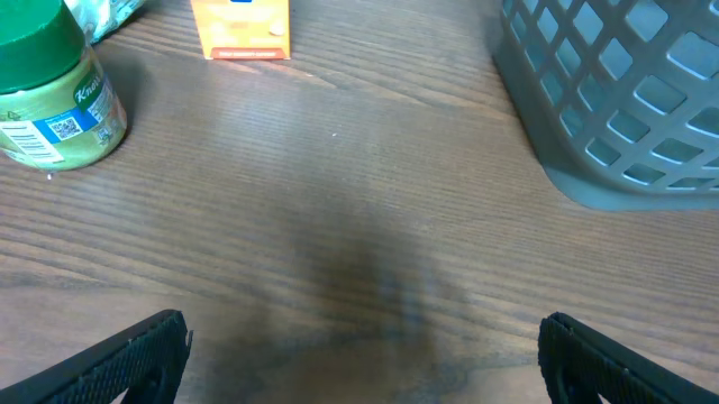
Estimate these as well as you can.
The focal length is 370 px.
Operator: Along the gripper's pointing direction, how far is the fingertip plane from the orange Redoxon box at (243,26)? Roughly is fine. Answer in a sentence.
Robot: The along-axis distance from the fingertips to the orange Redoxon box at (243,26) works out to 9in.
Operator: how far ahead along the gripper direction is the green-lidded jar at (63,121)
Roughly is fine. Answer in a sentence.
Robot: In the gripper's forward direction, the gap from the tips to the green-lidded jar at (63,121) measures 5in.
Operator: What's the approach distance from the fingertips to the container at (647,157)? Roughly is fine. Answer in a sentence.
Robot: The forward offset of the container at (647,157) from the gripper's fingertips along the gripper's pointing direction is 5in.
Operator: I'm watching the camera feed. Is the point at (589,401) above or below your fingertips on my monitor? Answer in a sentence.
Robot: In the image, the point at (589,401) is below the fingertips.
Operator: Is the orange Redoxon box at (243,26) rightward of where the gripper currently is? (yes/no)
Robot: No.
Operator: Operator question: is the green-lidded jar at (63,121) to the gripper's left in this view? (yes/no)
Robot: Yes.
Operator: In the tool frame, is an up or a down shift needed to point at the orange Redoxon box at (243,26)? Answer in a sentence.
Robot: To aim directly at the orange Redoxon box at (243,26), the end effector must shift, in its own frame, up.
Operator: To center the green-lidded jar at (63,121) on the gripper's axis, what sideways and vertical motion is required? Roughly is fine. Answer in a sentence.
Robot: Aligning the claw with the green-lidded jar at (63,121) in the gripper frame takes 6in left and 1in up.
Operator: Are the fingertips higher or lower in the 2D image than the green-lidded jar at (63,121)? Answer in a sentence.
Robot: The fingertips are lower in the 2D image.
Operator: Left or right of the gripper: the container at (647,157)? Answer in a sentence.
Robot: From the hand's current position, the container at (647,157) is to the right.
